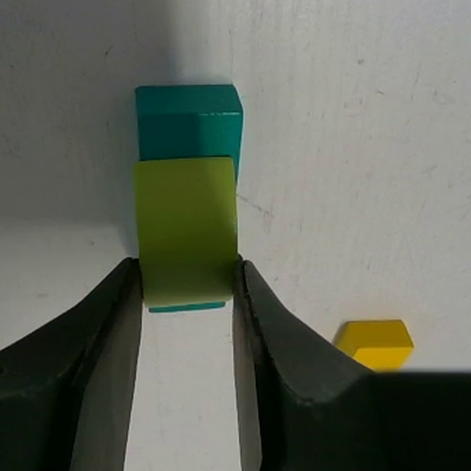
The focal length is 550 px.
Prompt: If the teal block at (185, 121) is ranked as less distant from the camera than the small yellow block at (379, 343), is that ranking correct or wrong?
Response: correct

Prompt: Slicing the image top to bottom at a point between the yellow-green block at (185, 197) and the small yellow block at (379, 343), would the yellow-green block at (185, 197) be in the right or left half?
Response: left

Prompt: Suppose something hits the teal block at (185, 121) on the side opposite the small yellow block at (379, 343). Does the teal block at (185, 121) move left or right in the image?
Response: right

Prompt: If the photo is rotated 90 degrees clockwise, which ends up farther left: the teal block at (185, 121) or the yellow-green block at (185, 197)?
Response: the yellow-green block

